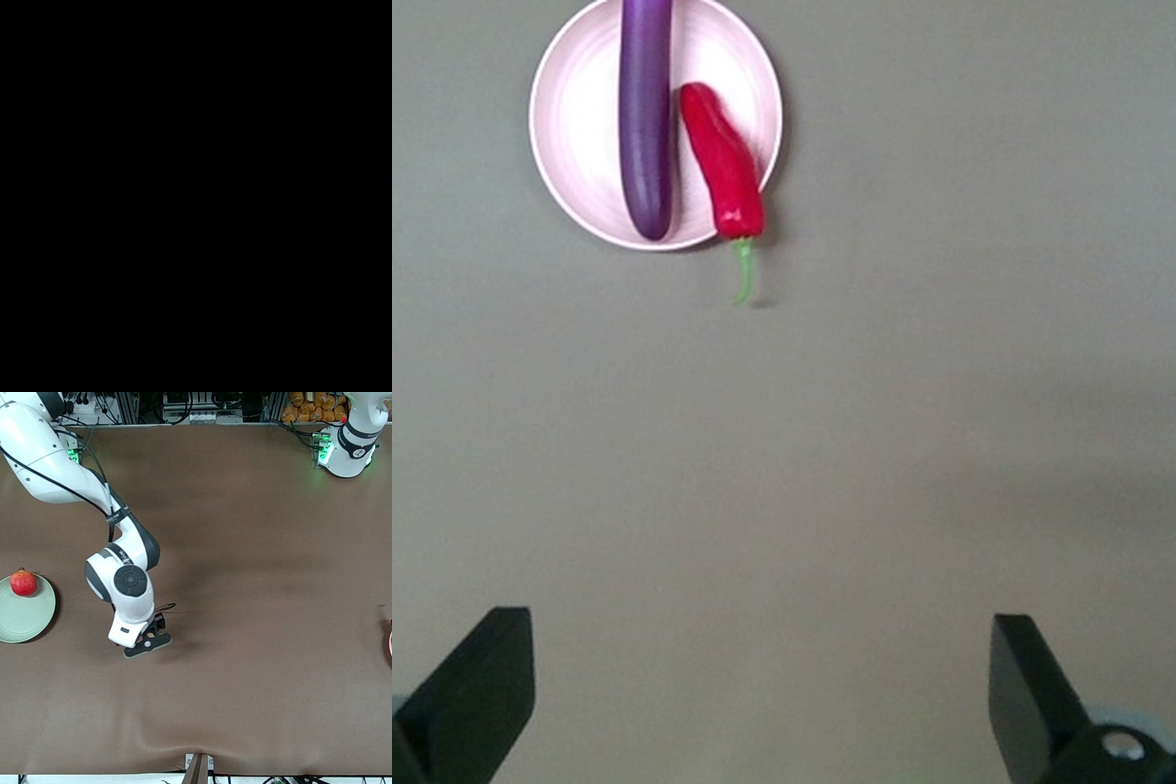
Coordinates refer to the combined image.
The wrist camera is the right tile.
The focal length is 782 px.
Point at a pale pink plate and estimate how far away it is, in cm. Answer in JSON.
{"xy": [582, 125], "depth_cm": 62.5}
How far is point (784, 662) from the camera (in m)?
0.68
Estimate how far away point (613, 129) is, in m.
0.62
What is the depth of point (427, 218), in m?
0.65
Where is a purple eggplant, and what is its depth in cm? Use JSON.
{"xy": [646, 73], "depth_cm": 56.7}
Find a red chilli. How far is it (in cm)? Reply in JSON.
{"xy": [722, 164], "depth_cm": 57.7}
